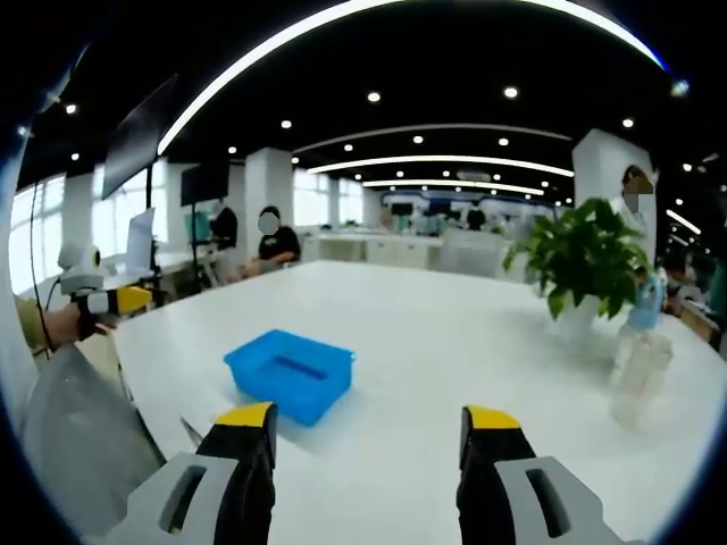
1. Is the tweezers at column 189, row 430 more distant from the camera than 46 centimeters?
no
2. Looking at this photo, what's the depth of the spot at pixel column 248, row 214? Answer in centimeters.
~379.9 centimeters
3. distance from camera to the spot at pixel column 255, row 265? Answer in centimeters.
~215.5 centimeters
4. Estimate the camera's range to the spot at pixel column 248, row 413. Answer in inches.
~4.6 inches
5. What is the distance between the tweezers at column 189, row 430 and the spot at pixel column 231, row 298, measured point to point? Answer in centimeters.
~58.8 centimeters
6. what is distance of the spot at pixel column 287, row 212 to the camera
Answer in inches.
~159.8 inches
